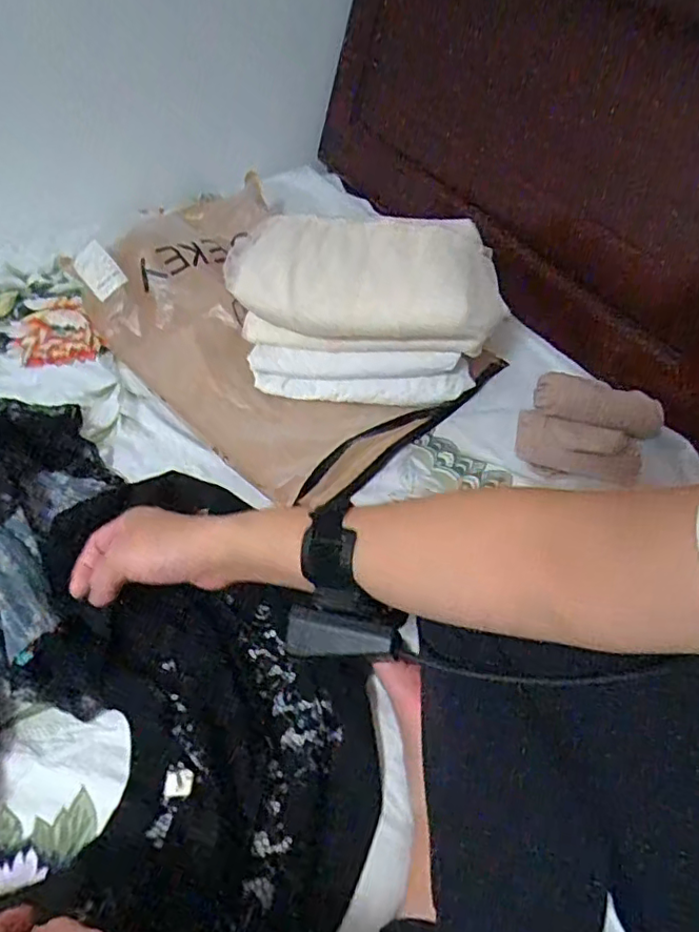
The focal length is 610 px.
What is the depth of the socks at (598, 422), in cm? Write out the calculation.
Endpoints: (532, 397), (660, 432)
Physical size ≈ 13.1 cm
Size in pixels = √((660 - 532)² + (432 - 397)²) = 133 px
Distance from the camera = focal length · physical size / size in pixels = 610 · 13.1 / 133 = 60.1 cm
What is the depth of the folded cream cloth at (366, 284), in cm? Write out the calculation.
Endpoints: (225, 279), (498, 286)
Physical size ≈ 28.1 cm
Size in pixels = √((498 - 225)² + (286 - 279)²) = 273 px
Distance from the camera = focal length · physical size / size in pixels = 610 · 28.1 / 273 = 62.8 cm
